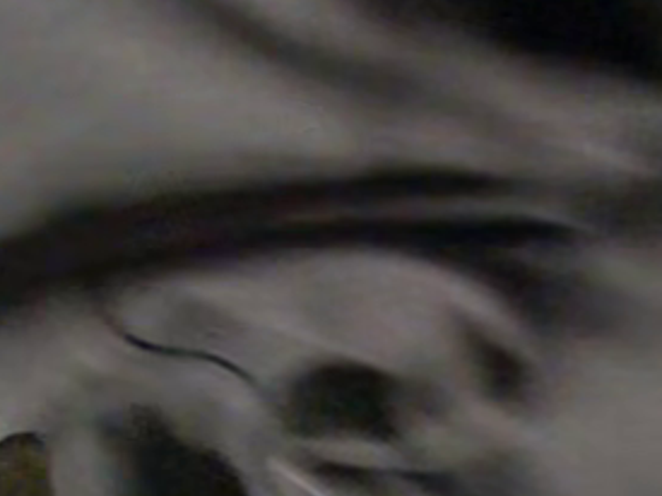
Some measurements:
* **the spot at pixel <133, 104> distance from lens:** 15.1 cm
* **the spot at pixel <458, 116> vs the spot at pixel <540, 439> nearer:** The spot at pixel <458, 116>
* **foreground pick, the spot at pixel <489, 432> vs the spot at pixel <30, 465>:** The spot at pixel <30, 465>
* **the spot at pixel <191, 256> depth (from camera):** 16.2 cm
